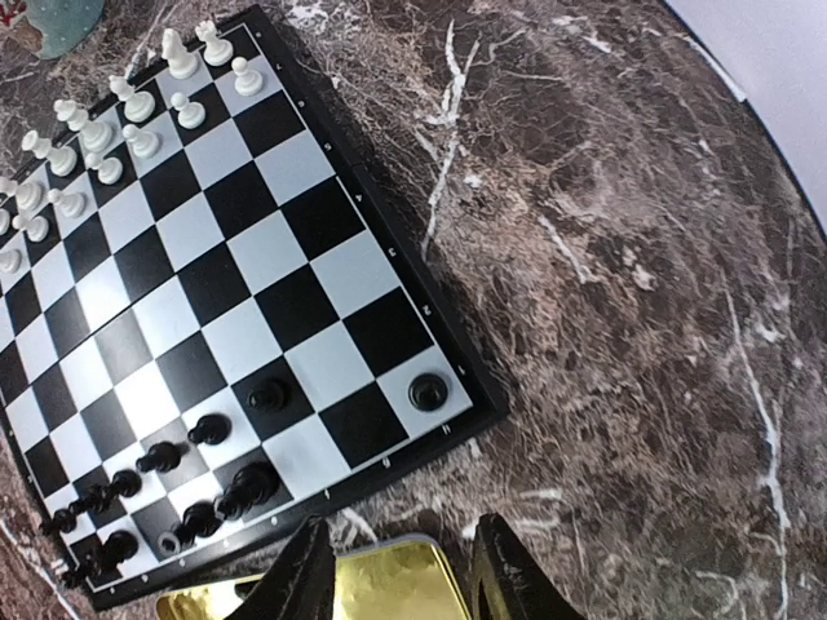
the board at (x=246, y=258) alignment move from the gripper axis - 77 mm left and 21 mm up
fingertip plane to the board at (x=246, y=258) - 134 mm
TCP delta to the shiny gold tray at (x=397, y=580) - 3 mm left, 128 mm down and 61 mm forward
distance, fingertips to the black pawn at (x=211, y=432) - 133 mm
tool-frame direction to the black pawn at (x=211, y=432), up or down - down
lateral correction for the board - left
